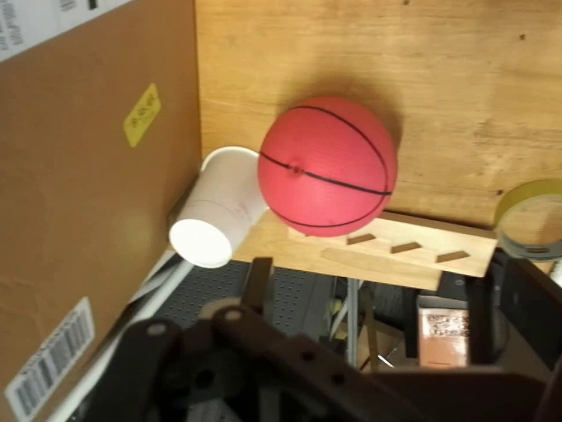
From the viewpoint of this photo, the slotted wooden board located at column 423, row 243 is 43.7 centimetres away.
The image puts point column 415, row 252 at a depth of 44.7 centimetres.
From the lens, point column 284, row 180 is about 35.1 centimetres away.
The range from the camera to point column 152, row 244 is 40.8 centimetres.
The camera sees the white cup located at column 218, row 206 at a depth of 40.0 centimetres.
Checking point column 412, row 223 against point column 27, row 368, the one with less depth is point column 27, row 368.
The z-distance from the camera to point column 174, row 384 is 11.2 centimetres.
